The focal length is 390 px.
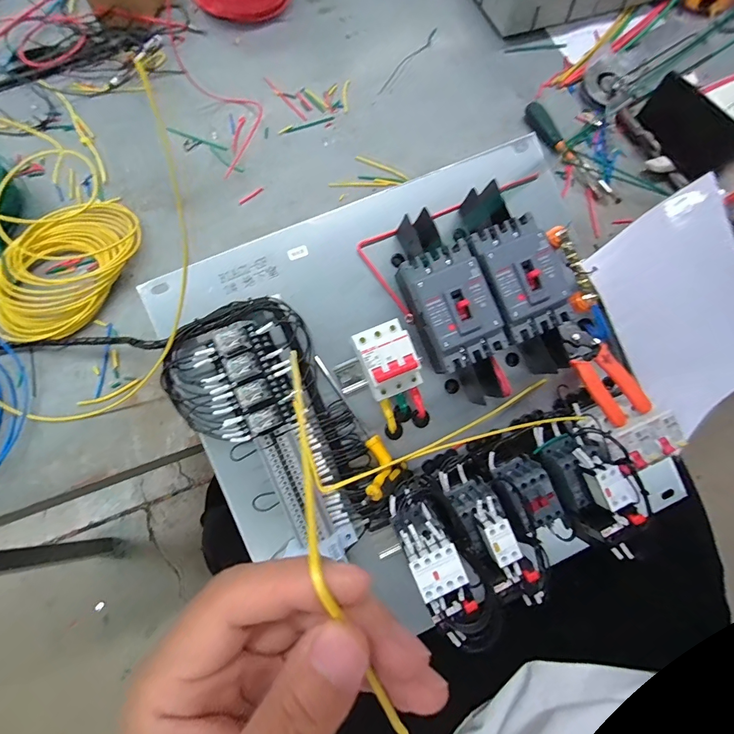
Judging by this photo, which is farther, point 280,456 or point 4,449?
point 4,449

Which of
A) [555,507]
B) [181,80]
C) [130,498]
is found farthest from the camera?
[130,498]

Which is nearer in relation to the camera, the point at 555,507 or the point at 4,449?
the point at 555,507

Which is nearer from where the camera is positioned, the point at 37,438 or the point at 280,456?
the point at 280,456

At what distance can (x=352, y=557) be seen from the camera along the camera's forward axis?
1.481ft

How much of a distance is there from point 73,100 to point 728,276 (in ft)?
3.423

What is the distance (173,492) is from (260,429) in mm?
804

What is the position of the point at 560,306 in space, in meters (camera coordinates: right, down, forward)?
(0.219, -0.069, 0.439)

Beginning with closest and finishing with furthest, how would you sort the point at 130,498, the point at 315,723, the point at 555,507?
the point at 315,723, the point at 555,507, the point at 130,498

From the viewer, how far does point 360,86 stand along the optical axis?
664 mm

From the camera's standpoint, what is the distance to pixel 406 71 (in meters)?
0.678

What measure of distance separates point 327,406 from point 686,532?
490 mm

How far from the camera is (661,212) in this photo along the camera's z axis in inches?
19.38

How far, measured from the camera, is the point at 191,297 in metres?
0.450

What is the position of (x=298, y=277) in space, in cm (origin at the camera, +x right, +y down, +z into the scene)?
(-8.2, -10.8, 46.8)

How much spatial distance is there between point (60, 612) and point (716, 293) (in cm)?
141.8

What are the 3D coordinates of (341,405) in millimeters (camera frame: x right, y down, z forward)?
(-29, 46, 455)

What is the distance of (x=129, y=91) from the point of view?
674mm

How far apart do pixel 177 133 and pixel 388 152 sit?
342 mm

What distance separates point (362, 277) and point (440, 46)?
524 millimetres

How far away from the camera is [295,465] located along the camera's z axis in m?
0.410

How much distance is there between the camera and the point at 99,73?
26.75 inches

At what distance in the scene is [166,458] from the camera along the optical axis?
1.531ft
